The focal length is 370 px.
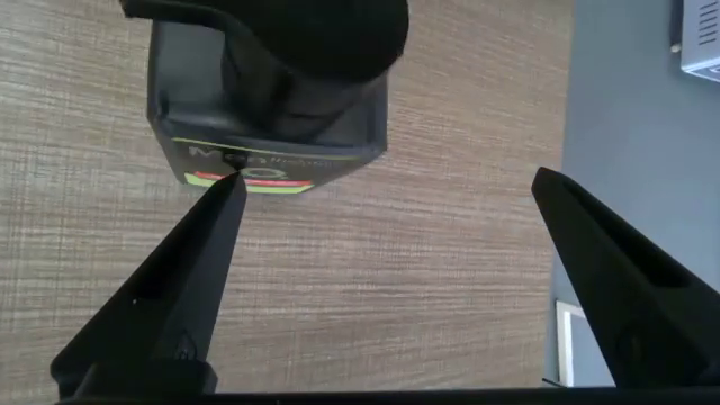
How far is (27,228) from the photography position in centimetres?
15.8

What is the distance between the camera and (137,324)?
6.7cm

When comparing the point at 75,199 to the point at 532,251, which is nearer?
the point at 75,199

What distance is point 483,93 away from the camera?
0.252 meters

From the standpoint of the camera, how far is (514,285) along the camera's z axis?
27.7 cm

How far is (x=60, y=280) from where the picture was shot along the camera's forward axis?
0.540 ft

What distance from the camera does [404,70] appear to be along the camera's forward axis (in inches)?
8.86

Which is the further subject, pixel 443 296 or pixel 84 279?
pixel 443 296

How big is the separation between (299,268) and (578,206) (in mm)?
149

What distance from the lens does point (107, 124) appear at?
0.166 meters

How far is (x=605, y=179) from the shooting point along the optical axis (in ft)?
4.707

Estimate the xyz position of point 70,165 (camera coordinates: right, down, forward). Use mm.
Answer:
(-129, -15, 162)

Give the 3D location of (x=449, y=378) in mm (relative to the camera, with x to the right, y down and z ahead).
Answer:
(63, 126, 259)

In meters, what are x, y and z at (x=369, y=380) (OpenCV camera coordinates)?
(0.006, 0.115, 0.234)

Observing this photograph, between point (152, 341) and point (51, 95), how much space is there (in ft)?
0.494

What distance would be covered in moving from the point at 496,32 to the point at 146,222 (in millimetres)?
246

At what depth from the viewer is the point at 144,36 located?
0.169 m

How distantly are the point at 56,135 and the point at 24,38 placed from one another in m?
0.040

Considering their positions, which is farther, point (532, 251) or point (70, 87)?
point (532, 251)

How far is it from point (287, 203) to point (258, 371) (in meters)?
0.095

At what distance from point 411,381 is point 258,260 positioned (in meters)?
0.135
